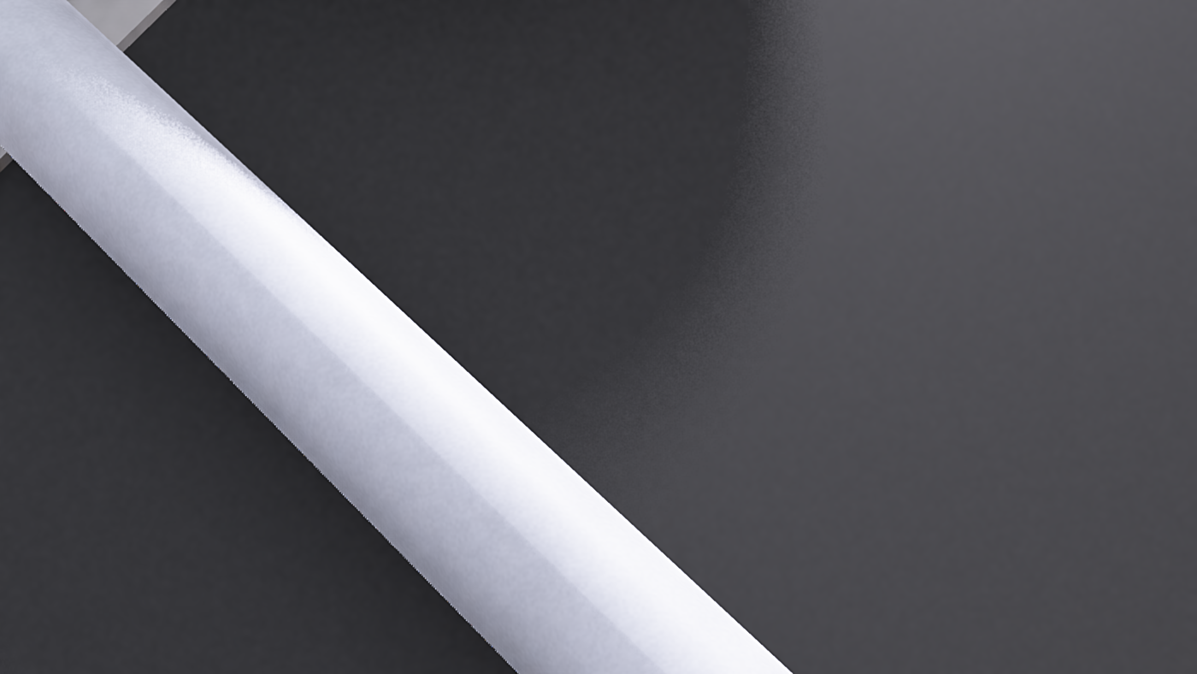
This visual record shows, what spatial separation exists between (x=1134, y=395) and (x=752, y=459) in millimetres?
61

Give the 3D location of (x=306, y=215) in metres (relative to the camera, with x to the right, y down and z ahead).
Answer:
(-0.049, -0.020, 0.320)

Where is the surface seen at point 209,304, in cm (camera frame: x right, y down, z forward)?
(-5.7, -0.5, 27.9)

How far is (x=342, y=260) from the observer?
0.935 ft

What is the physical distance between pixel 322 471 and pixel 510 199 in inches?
2.75

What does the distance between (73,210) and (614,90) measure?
96 millimetres

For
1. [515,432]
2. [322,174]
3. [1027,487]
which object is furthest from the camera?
[322,174]

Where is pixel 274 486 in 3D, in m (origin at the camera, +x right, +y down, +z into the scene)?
(-0.049, 0.022, 0.288)

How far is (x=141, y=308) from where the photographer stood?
0.309 metres

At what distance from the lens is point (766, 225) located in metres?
0.318

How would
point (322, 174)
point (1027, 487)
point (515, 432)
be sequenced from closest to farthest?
point (515, 432)
point (1027, 487)
point (322, 174)

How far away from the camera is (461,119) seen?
0.334 m

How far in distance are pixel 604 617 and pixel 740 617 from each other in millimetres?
37

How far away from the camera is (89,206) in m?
0.294

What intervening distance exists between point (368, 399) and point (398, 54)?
9.9cm

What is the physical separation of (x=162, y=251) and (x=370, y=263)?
0.040 metres

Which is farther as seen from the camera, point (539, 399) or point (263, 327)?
point (539, 399)

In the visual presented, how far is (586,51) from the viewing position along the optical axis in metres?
0.343

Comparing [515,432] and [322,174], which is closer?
[515,432]

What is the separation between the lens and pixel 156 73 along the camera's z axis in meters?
0.341

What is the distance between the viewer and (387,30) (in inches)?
13.67

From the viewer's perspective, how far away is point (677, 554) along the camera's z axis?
280 mm
